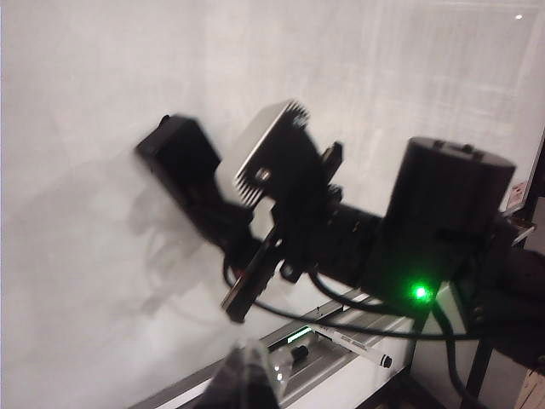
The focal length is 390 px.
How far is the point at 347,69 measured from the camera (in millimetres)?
428

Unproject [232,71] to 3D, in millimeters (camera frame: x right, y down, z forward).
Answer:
(-42, -118, 340)

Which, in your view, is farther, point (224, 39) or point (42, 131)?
point (224, 39)

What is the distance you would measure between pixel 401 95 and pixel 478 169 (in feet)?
1.061

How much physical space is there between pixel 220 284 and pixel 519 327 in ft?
0.925

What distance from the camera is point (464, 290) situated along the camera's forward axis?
0.239 meters

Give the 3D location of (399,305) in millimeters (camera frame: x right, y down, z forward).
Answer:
(77, 64, 247)

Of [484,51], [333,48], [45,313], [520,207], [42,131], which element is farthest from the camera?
[520,207]

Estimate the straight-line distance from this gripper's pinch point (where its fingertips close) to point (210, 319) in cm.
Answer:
35.3

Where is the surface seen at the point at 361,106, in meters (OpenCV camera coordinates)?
(0.098, -0.118, 0.465)

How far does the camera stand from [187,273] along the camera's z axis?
387mm

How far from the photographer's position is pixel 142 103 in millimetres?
301

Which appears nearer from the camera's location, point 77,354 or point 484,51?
point 77,354

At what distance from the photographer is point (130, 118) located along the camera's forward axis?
300 millimetres

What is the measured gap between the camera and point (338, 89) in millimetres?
431

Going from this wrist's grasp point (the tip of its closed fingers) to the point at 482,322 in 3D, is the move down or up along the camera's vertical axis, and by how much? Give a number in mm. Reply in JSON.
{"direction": "down", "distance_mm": 34}

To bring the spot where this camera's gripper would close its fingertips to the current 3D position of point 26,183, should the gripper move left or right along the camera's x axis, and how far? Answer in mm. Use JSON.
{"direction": "left", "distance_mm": 166}

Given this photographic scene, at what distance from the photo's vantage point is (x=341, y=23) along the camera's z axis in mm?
400

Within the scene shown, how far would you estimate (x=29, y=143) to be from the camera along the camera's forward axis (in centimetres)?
26.3

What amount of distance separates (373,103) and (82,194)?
342 millimetres

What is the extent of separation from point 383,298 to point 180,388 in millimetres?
289

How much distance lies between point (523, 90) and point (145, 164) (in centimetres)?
74.5

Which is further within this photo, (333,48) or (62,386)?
(333,48)

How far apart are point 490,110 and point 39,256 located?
70.8 cm

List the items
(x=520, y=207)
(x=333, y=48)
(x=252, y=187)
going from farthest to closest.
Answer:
(x=520, y=207) → (x=333, y=48) → (x=252, y=187)

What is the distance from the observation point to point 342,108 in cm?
44.5

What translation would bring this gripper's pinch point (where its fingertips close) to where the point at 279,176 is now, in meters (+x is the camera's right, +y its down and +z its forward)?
(0.009, -0.055, 0.134)
